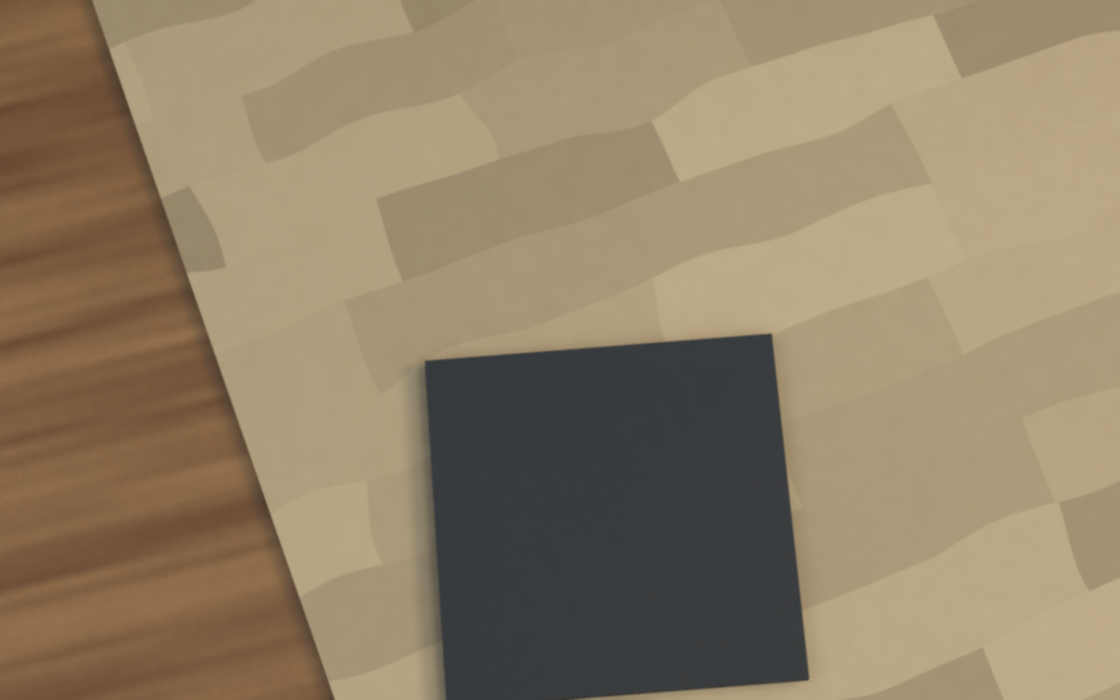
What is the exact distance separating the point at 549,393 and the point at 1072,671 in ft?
0.333

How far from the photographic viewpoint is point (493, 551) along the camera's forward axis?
422 millimetres

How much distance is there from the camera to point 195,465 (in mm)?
431

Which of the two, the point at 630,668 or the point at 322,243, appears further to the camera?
the point at 322,243

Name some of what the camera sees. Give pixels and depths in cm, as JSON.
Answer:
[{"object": "tile", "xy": [613, 521], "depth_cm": 42.3}]

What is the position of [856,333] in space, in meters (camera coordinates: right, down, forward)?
(0.053, -0.003, 0.435)

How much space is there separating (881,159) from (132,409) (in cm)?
14.2

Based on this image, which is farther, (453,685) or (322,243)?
(322,243)

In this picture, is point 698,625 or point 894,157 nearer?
point 698,625

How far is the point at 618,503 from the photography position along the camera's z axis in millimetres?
424

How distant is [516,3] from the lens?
1.495ft

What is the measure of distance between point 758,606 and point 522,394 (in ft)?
0.182

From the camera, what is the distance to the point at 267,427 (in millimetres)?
432

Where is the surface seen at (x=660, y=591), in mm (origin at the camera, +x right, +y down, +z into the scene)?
(17, 41, 419)

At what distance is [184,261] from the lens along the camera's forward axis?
44.1 centimetres

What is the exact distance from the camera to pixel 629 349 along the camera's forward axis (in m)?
0.432

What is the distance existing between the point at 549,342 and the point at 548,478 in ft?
0.084

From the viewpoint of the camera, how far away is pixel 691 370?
0.431m
